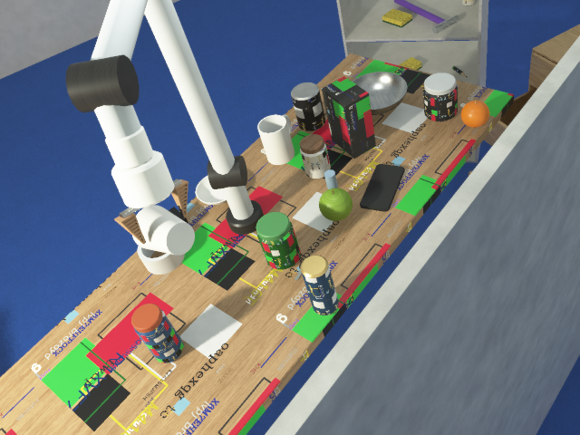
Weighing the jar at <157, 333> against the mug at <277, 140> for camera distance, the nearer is the jar.
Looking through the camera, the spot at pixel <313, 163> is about one hundred forty centimetres away.
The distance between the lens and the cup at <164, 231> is eighty-six centimetres.
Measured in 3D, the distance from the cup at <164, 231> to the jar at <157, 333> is thirty-two centimetres.
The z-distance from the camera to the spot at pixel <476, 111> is one hundred forty-one centimetres.
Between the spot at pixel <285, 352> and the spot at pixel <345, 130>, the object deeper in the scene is the spot at pixel <345, 130>.
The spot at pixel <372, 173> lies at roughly one hundred forty-two centimetres from the camera.
